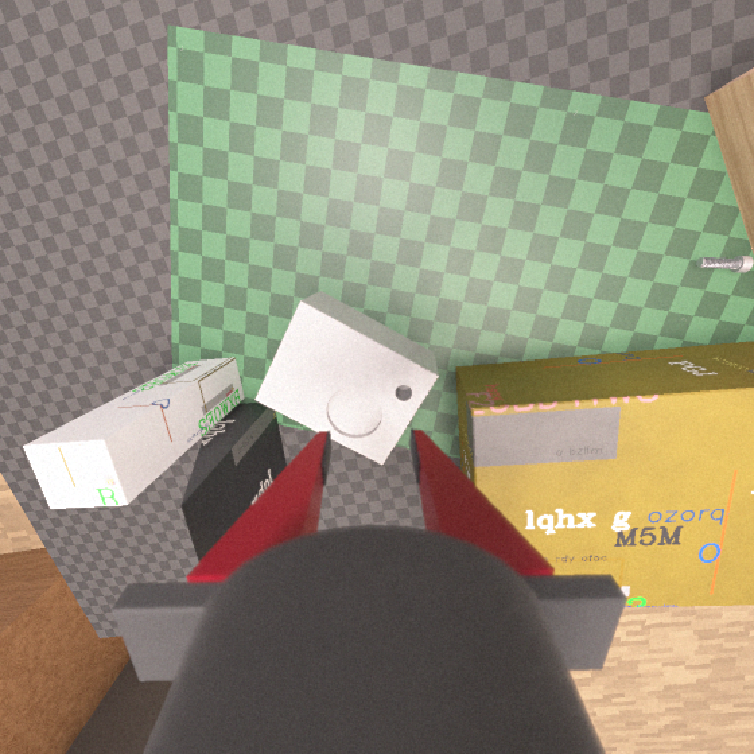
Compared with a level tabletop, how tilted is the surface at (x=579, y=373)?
90 deg.

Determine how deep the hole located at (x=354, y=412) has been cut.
0.005 m.

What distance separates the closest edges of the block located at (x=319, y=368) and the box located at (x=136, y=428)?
0.031 m.

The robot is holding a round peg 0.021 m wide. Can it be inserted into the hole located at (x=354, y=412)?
Yep.

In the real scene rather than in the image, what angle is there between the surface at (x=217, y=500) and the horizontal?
90 deg.

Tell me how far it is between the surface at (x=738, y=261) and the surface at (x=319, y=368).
0.245 m.

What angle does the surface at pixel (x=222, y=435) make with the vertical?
0 deg.

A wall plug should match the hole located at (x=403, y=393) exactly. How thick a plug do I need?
0.010 m.

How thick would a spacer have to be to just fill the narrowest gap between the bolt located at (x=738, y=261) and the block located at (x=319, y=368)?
0.160 m.

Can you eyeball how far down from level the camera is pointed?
71 deg.

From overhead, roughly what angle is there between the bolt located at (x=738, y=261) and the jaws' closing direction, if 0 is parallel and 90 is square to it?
3 deg.

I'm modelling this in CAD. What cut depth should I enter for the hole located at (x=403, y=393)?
0.018 m.

